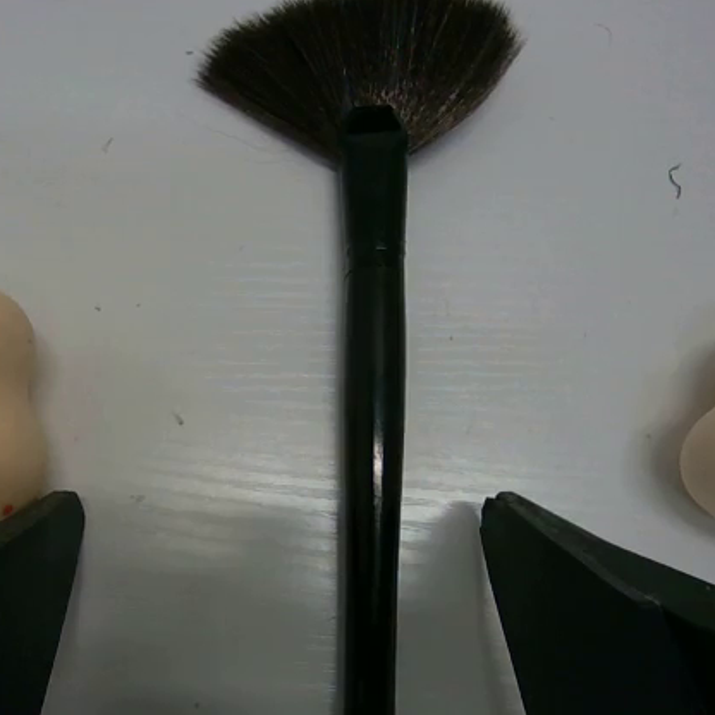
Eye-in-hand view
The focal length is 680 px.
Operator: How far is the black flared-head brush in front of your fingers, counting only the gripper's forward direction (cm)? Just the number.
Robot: 9.3
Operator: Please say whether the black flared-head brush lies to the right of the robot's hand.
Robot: Yes
